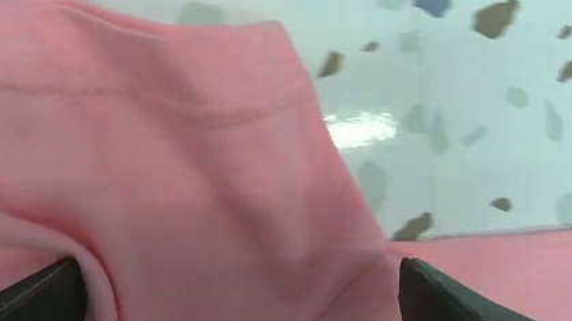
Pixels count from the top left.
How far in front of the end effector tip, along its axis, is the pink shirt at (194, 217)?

1.5 cm

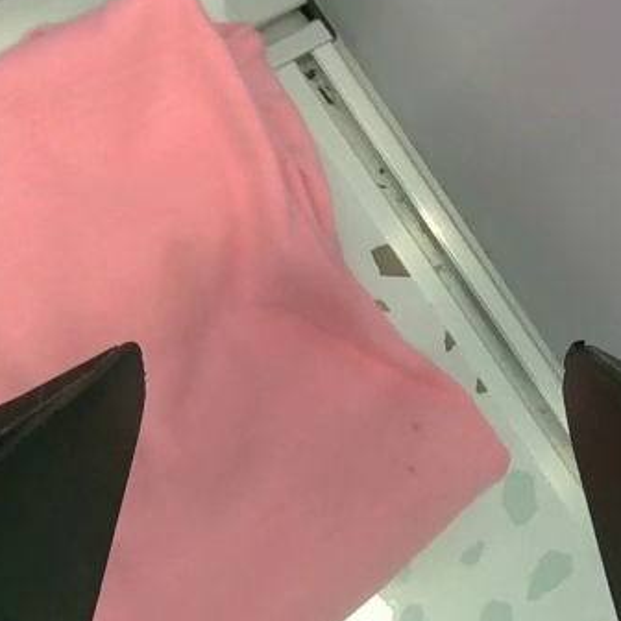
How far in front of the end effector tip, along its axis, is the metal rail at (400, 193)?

12.5 cm

